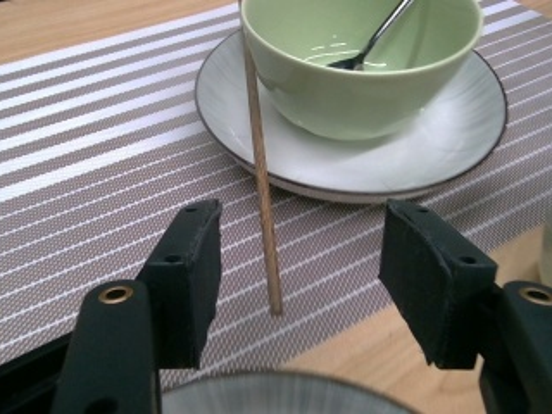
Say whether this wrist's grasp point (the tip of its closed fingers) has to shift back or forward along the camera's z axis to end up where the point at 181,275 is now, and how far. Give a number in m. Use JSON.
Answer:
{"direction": "back", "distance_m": 0.042}

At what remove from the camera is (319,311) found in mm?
173

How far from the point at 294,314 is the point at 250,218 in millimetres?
58

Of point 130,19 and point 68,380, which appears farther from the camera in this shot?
point 130,19

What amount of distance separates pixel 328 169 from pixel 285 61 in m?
0.068

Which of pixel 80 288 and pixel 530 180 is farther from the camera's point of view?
pixel 530 180

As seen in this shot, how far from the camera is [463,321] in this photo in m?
0.074

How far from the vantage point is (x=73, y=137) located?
24.2 centimetres

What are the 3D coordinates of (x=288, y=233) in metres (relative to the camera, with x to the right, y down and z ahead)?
(0.007, 0.014, 0.198)

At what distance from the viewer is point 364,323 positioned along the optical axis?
169 millimetres

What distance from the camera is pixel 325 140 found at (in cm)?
22.7

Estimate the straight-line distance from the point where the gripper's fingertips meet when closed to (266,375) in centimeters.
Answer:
4.7

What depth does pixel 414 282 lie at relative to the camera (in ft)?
0.280

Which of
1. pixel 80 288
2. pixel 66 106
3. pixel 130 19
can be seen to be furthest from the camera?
pixel 130 19

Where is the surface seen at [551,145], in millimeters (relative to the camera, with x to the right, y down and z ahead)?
(171, -38, 235)

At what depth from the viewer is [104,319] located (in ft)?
0.195

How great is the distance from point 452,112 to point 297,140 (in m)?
0.099

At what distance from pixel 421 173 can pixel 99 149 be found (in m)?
0.195

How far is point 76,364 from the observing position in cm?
5.1

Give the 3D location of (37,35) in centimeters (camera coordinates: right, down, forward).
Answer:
(-20.8, -14.9, 31.8)

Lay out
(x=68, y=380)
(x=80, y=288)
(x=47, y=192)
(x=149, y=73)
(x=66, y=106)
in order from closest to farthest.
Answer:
(x=68, y=380) < (x=80, y=288) < (x=47, y=192) < (x=66, y=106) < (x=149, y=73)

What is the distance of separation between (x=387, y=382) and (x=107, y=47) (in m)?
0.314

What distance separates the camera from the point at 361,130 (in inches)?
7.74

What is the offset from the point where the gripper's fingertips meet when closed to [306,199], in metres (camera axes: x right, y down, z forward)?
(0.010, -0.012, 0.098)

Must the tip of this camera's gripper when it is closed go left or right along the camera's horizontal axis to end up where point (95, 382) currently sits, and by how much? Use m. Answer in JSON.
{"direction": "left", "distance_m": 0.030}

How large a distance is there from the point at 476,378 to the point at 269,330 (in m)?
0.088

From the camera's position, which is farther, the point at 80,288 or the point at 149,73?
the point at 149,73
